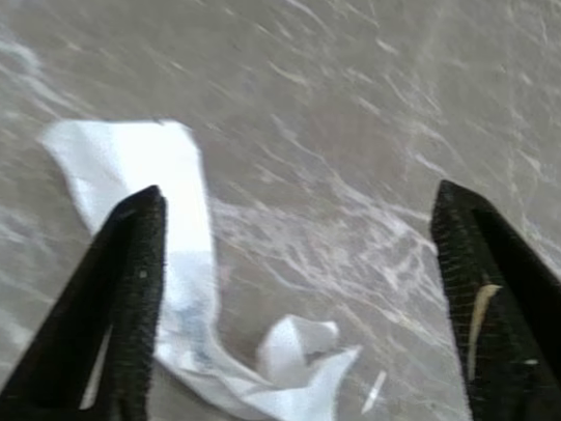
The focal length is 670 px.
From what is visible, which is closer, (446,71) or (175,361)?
(175,361)

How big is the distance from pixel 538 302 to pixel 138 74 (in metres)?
0.23

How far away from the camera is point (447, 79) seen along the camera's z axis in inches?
13.51

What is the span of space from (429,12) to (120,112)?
7.12 inches

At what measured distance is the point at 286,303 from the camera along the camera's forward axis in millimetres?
262

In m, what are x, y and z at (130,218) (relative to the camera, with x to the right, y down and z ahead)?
(-0.023, 0.001, 0.100)

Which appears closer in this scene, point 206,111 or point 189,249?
point 189,249

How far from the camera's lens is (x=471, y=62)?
0.35 m

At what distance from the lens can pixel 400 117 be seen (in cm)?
32.2

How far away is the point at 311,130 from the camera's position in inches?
11.94

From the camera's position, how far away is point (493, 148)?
331mm

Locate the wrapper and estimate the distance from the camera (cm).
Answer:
[191, 296], 24.3 cm

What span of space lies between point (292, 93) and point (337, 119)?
24mm

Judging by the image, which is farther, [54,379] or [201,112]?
[201,112]

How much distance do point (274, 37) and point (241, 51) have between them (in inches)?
0.80

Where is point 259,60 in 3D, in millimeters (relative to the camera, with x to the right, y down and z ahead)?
(-10, -70, 312)

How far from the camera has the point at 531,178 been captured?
0.33 meters

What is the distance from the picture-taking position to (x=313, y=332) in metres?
0.26
